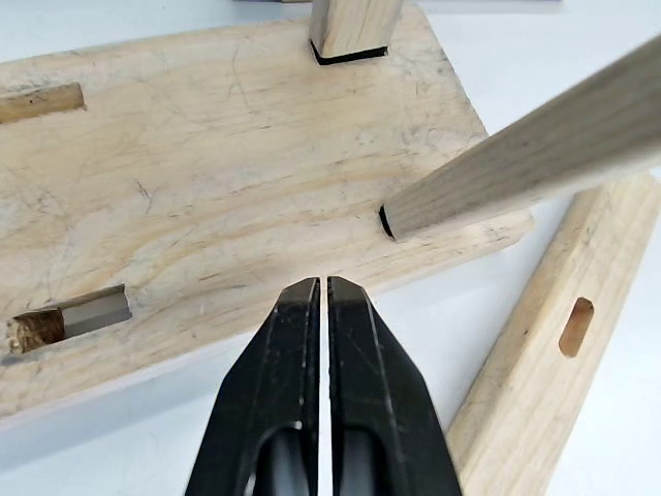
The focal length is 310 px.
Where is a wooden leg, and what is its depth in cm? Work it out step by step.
Position in the image: (347, 28)
Edges: (310, 30), (392, 30)
Span in the image = 392 - 310 = 82 px
Real span ~ 3.7 cm
Depth = focal length * real span / span in the image = 310 * 3.7 / 82 = 14.0 cm
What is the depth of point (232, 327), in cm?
11.3
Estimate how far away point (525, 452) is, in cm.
13.5
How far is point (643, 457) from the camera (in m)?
0.149
